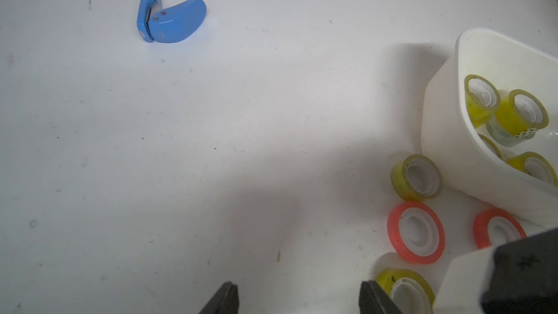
From the wrist camera view, is the yellow roll @ (417, 182) on the gripper's left side? Return a boolean.
False
Is the blue cutter @ (168, 25) less than 51 cm away from the gripper tips or not? Return a boolean.
True
How far should you strafe to line up with the yellow tape @ (480, 111)?
Right by 19.0 cm
